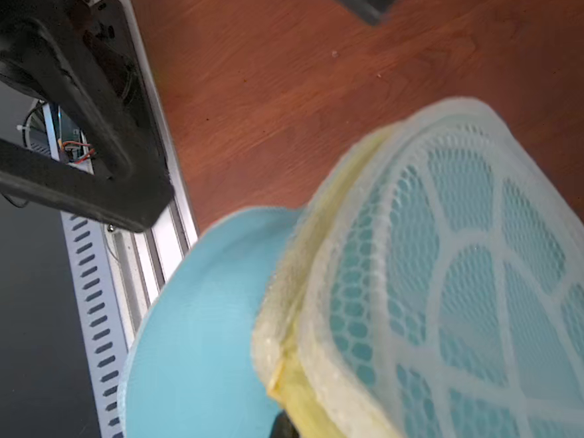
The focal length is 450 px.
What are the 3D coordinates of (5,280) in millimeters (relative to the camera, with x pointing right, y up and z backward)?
(-268, -52, -436)

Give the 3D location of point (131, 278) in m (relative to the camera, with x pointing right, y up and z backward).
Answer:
(-0.138, -0.047, -0.397)

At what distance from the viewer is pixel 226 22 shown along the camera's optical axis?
1.354 ft

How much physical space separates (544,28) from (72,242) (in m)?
0.431

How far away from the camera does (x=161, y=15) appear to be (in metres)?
0.437

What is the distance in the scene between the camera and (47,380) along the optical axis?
1.328 ft

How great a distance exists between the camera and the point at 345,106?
363mm

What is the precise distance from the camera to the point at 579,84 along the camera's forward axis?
30.9 centimetres

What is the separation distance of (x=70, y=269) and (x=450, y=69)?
36.6cm

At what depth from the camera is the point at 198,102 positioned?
16.07 inches

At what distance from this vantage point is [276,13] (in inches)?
15.65

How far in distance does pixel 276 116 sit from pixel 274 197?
0.217 ft

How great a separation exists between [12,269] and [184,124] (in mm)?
208

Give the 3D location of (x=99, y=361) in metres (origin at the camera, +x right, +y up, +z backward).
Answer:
(-0.161, -0.110, -0.392)

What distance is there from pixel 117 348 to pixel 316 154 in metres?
0.224

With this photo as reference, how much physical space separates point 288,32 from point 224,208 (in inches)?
6.18

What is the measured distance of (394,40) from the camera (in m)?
0.358

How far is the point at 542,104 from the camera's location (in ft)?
1.034
